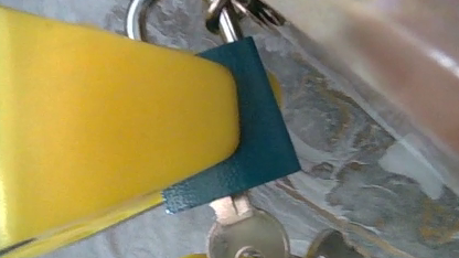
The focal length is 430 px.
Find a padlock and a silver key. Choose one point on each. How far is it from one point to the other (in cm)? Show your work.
Padlock: at (264, 158), depth ≈ 7.0 cm
Silver key: at (244, 229), depth ≈ 7.5 cm
Gap in the image plane ≈ 1.3 cm
Depth gap = 7.5 - 7.0 = 0.5 cm
Total distance = sqrt(gap in the image plane^2 + depth gap^2) = sqrt(1.3^2 + 0.5^2) = 1.4 cm
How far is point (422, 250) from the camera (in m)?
0.133
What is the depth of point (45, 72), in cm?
6.1
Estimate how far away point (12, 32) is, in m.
0.061
